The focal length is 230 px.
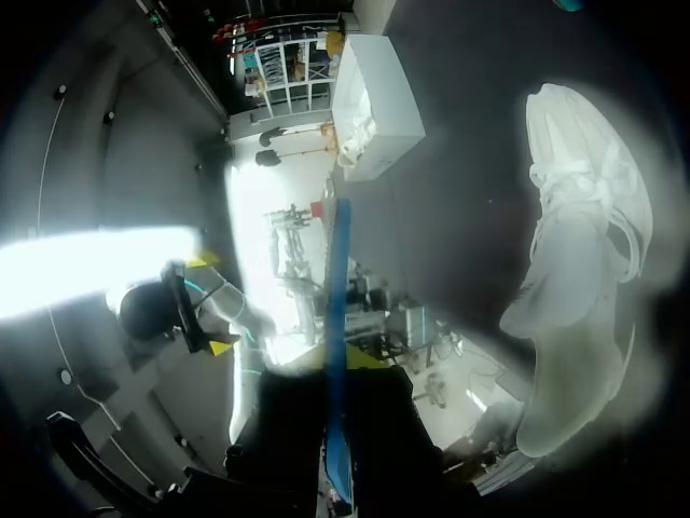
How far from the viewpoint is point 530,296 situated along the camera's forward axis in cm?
7.7

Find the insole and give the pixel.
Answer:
(335, 312)

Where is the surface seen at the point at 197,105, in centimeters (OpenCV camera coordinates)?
(-284.4, -318.8, 316.6)

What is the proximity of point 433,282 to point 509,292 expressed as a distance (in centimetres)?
22.7

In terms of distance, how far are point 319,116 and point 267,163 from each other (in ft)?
5.498

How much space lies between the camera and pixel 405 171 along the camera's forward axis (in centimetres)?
48.5

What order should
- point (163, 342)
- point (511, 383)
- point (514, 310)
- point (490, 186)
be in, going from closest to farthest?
point (514, 310)
point (490, 186)
point (511, 383)
point (163, 342)

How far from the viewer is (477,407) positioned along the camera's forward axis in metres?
1.293

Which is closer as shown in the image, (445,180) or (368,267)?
(445,180)

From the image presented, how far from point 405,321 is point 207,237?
14.911 feet

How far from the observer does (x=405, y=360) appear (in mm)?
2942

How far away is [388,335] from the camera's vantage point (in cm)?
221.4

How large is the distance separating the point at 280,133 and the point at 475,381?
17.582 feet

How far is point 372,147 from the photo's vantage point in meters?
0.413

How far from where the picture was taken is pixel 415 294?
0.580m

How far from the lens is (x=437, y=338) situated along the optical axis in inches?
75.79

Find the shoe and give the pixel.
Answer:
(588, 248)

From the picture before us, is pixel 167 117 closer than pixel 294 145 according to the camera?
Yes

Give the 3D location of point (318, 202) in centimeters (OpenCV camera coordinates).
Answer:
(-37.8, -119.5, 448.3)
